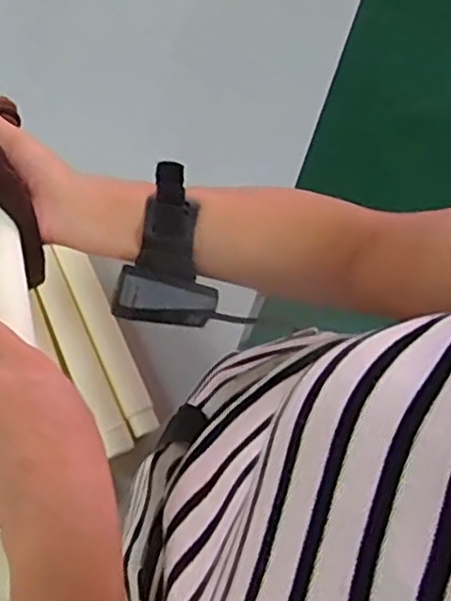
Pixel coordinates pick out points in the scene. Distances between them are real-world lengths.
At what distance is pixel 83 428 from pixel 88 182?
0.18 metres

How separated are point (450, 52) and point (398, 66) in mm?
176

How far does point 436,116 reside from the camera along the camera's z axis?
2.07m

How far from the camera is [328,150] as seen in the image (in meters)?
2.04

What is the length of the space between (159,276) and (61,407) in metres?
0.13

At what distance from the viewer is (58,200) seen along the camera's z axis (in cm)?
43.3

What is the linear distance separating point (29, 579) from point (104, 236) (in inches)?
8.62

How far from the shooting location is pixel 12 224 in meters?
0.41

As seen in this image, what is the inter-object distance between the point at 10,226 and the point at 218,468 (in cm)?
20.1

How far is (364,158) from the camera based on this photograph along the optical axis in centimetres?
206.7

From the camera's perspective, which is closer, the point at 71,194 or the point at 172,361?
the point at 71,194

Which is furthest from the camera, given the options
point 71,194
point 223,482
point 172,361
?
point 172,361

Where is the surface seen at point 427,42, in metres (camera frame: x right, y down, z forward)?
(0.648, -0.837, 2.053)

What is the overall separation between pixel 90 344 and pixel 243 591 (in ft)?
1.34

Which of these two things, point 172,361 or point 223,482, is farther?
point 172,361

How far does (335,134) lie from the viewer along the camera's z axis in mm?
2047

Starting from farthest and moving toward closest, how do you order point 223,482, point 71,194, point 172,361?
point 172,361 > point 71,194 > point 223,482

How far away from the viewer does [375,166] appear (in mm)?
2050

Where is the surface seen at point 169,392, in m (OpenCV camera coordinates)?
(-0.058, 0.088, 0.655)

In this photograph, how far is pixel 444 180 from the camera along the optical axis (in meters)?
2.06

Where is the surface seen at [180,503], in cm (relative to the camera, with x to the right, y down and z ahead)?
(-2.7, 10.8, 37.0)

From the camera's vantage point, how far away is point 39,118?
2.744 feet
